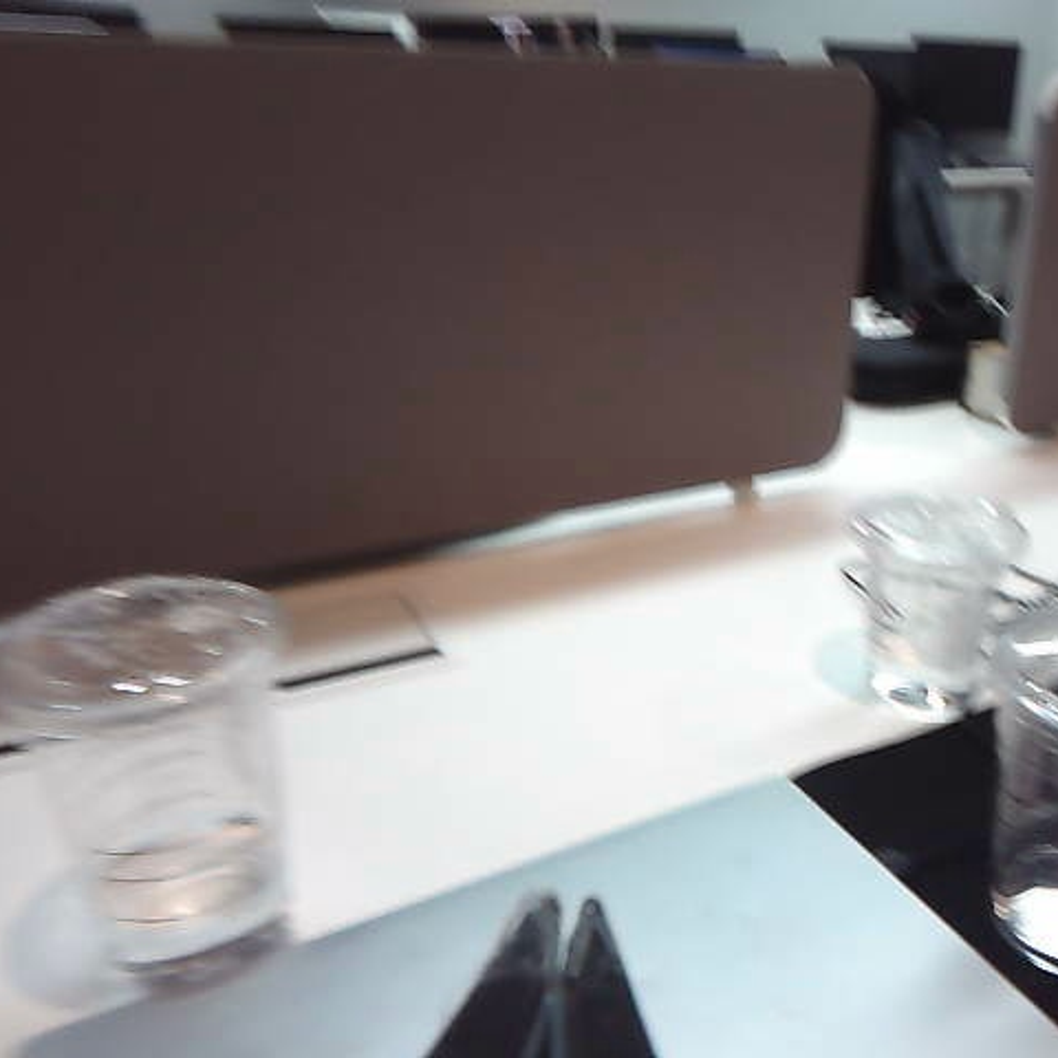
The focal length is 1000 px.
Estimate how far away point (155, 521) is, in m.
0.64
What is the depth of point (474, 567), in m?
0.74
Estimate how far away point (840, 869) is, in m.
0.43
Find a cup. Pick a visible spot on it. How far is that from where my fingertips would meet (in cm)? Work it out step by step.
Where the fingertips would meet: at (566, 932), depth ≈ 9.5 cm
Cup: at (139, 677), depth ≈ 32.7 cm
Ahead = object depth − fingertip depth = 32.7 − 9.5 = 23.2 cm
Right of the fingertips ≈ -16.1 cm
Down from the fingertips ≈ 1.0 cm
Total distance = √(ahead² + right² + down²) = √(23.2² + (-16.1)² + 1.0²) = 28.3 cm
